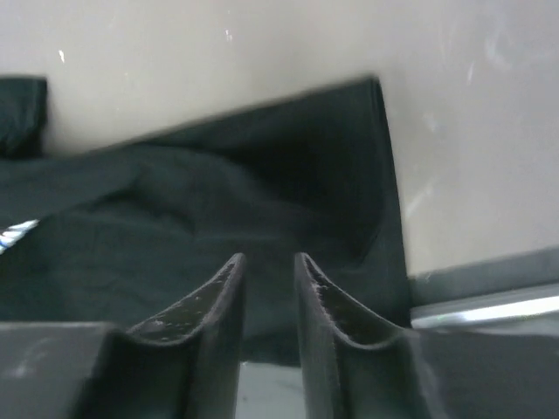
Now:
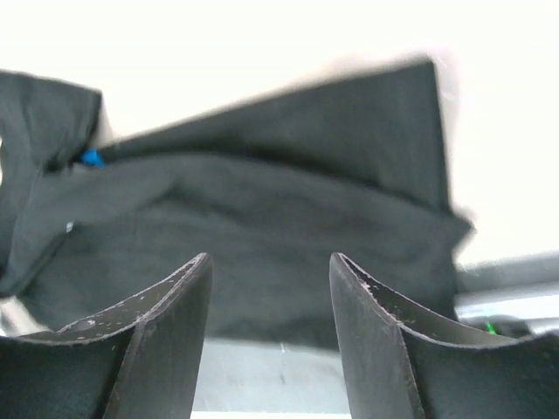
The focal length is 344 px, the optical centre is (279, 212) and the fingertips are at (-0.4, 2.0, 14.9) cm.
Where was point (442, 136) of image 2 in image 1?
[390, 151]
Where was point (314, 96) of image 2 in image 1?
[272, 111]
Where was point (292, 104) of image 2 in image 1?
[251, 119]
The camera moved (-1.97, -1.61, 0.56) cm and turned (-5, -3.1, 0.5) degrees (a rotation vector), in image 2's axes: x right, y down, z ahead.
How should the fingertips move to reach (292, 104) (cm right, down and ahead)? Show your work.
In image 1: (251, 119)
Lens distortion: small
Corrected for the turn = (251, 119) rotated by (5, 3.1, -0.5) degrees = (268, 86)
Shift in x = 268 - 292 = -24 px
Pixels from centre = 268 - 279 = -11 px
Depth = (focal length * move right - pixels from centre * move ahead) / shift = (344 * (-1.97) - (-11) * 0.56) / (-24) = (-677.68 - (-6.16)) / (-24) = -671.52 / (-24) = 28.0 cm
Right of the camera = (x - centre x) * depth / focal length = (292 - 279) * 28.0 / 344 = 1.1 cm
Down from the camera = (y - centre y) * depth / focal length = (104 - 212) * 28.0 / 344 = -8.8 cm
From the fingertips = (right, down, depth) - fingertips = (1.1, -8.8, 28.0) - (-0.4, 2.0, 14.9) = (1.5, -10.8, 13.1) cm
Is that point where the fingertips would close? no
